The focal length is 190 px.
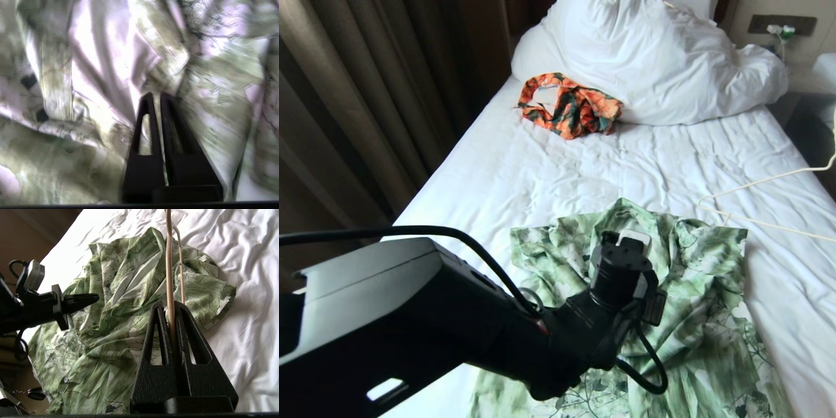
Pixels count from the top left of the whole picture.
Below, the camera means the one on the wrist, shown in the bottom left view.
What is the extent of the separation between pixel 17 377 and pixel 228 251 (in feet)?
5.60

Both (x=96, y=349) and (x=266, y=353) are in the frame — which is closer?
(x=266, y=353)

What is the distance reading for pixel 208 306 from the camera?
375 millimetres

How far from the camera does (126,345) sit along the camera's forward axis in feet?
1.43

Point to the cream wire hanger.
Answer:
(168, 267)

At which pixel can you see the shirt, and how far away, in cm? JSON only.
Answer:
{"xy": [131, 282], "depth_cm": 52.6}

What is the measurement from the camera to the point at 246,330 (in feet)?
1.06

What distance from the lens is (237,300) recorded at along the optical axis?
35.2 cm

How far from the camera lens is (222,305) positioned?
353 millimetres

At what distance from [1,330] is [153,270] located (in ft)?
1.12

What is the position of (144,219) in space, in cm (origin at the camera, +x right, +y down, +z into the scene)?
(1.9, -31.8, 63.0)

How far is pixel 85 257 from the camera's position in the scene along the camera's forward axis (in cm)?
72.9

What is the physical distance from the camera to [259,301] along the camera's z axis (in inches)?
12.98

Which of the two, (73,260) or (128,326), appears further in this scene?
(73,260)

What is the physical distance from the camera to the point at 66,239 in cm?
83.6

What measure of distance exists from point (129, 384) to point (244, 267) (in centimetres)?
34.9

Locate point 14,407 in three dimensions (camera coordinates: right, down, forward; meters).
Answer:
(-0.362, 0.274, 0.572)

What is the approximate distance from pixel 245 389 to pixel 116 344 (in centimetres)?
27.6

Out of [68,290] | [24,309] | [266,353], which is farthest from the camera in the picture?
[68,290]
